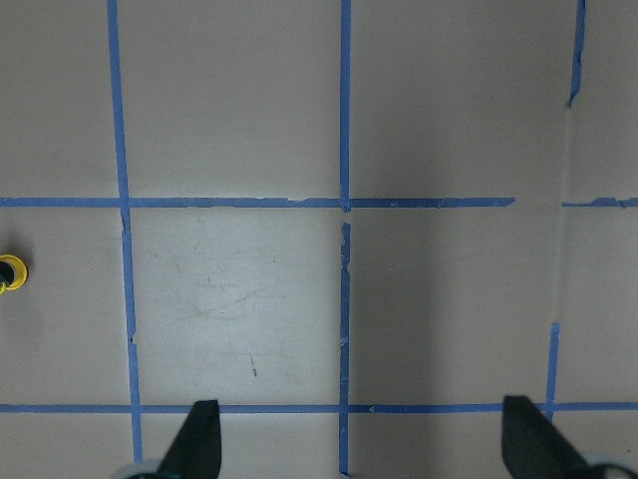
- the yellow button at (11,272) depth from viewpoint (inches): 19.3
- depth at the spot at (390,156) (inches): 19.6
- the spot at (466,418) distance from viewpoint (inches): 21.3
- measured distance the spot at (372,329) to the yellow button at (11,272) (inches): 15.5
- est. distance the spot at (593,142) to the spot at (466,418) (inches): 13.4
